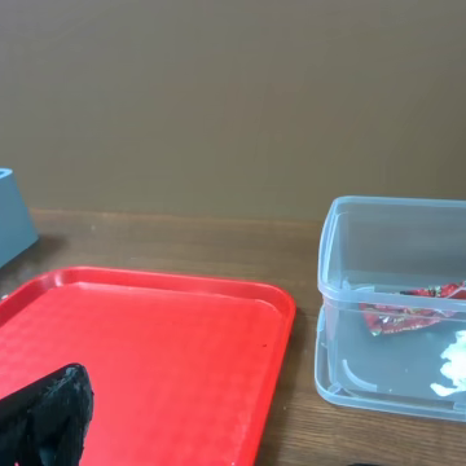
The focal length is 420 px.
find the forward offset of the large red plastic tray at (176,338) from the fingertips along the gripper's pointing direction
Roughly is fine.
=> 0.24 metres ahead.
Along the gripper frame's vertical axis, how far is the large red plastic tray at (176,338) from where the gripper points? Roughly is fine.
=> Shift 0.18 metres down.
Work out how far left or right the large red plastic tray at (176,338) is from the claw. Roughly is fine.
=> Probably 0.11 metres to the left.
